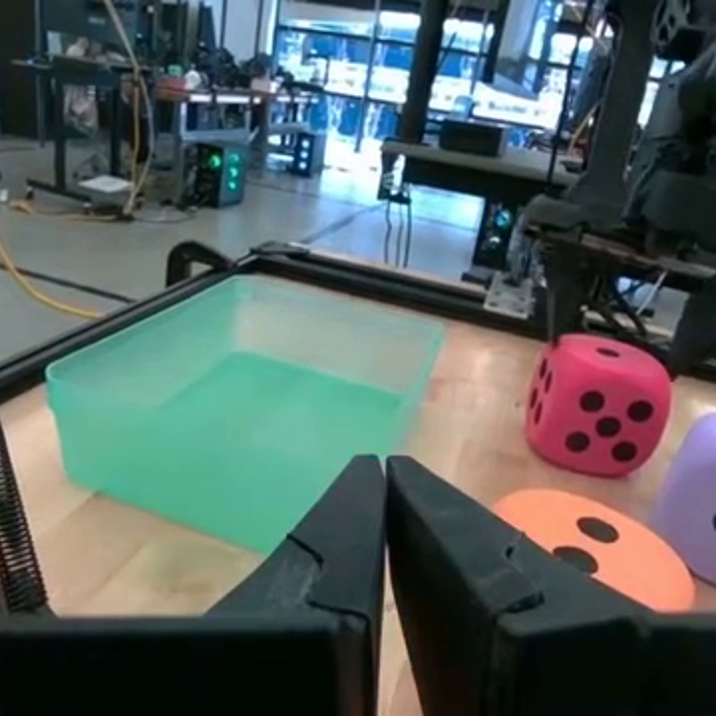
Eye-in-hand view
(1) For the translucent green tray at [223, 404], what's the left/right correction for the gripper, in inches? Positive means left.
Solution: 3.4
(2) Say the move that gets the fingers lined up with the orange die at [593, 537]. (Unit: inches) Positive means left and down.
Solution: -4.0, 4.1
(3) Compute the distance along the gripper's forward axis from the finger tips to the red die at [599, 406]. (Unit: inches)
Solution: 12.7
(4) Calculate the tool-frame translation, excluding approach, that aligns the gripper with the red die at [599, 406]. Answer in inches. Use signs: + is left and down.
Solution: -7.3, 5.0
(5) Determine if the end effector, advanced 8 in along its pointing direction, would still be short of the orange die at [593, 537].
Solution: no
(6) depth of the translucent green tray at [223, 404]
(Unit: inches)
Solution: 19.1
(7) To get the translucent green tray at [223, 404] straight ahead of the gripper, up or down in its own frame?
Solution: down
